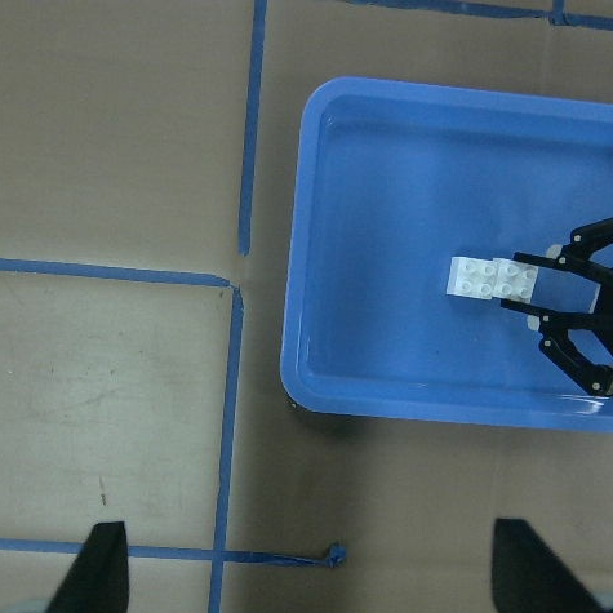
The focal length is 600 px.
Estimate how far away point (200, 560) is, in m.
0.525
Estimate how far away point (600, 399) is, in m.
0.526
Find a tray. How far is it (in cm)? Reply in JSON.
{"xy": [420, 174], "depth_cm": 50.4}
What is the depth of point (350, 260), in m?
0.507
